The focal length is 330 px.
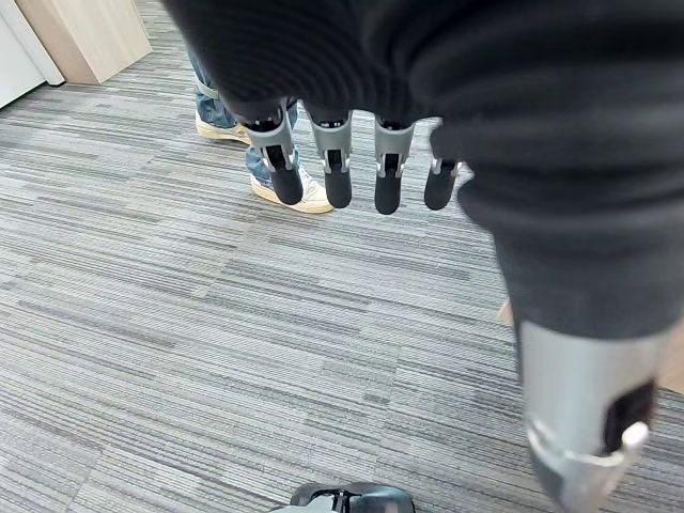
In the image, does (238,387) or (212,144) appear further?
(212,144)

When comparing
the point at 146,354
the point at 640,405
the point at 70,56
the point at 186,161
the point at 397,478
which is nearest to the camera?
the point at 640,405

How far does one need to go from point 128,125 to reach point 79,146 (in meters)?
0.164

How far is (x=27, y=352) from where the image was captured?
0.638 m

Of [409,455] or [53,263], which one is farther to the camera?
[53,263]

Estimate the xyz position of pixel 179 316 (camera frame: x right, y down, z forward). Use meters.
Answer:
(-0.343, 0.082, 0.673)

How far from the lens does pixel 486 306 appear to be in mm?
651

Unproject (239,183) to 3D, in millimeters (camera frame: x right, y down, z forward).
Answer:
(-305, -257, 928)

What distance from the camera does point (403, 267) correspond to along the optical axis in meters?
0.723

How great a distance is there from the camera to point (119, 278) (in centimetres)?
74.5

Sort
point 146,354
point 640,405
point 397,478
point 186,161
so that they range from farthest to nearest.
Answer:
point 186,161 > point 146,354 > point 397,478 > point 640,405

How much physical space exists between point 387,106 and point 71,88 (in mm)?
1806

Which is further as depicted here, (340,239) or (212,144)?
(212,144)

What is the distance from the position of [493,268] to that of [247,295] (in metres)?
0.520

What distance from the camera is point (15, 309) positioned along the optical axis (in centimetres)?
70.3

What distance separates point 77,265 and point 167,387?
16.71 inches

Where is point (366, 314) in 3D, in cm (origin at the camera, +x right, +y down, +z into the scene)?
(3.1, 7.6, 65.2)

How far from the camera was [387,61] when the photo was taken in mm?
66

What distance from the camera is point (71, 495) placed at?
0.491 meters

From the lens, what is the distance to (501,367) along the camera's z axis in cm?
57.3

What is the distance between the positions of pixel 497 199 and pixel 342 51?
46 millimetres

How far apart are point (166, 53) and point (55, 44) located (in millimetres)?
398

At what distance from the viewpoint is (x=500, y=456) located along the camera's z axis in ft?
1.625
